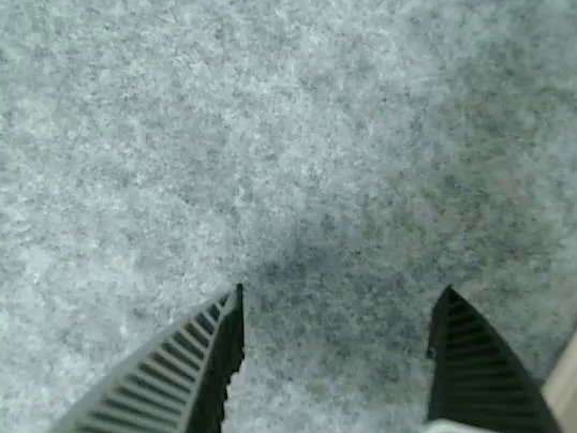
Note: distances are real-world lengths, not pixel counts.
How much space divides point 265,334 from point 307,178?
51 millimetres

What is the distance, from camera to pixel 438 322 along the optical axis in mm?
120

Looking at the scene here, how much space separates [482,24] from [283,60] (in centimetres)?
5.2

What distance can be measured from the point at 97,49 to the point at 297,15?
5.4 cm

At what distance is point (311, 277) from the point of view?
0.475 feet

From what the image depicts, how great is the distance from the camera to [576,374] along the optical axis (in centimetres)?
14.4

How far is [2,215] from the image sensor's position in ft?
0.46

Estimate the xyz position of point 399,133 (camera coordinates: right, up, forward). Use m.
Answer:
(0.030, 0.023, 0.134)

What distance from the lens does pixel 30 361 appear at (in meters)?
0.15

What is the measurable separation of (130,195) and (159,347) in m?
0.06

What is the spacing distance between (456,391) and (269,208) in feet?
0.23

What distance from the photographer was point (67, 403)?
0.16m

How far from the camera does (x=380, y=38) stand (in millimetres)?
128

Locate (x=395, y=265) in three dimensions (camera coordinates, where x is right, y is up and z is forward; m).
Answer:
(0.031, -0.014, 0.144)

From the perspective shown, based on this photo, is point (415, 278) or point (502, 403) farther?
point (415, 278)

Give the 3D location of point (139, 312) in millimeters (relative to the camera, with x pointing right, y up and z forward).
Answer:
(-46, -29, 149)

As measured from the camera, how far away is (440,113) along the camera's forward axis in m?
0.13

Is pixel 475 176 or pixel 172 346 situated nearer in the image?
pixel 172 346

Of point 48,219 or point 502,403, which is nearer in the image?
point 502,403

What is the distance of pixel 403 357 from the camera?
6.00 inches
